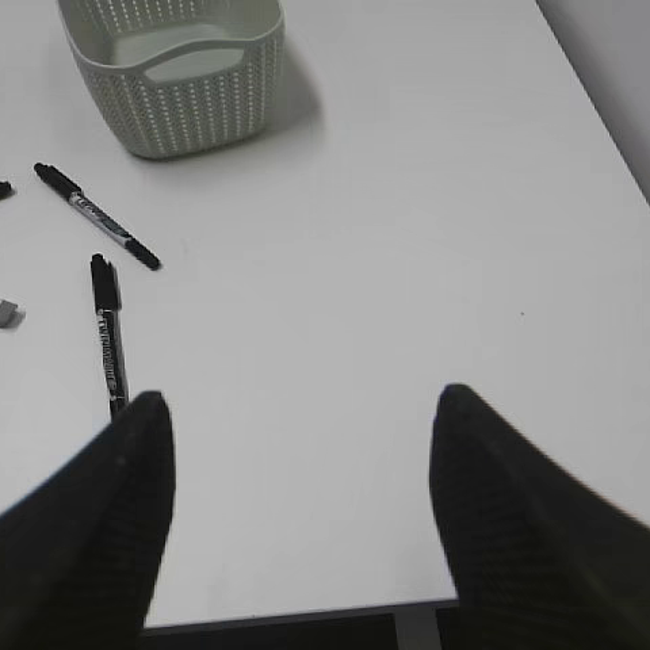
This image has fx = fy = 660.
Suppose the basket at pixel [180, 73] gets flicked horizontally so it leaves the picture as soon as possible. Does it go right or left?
left
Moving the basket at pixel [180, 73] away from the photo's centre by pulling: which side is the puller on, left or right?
left
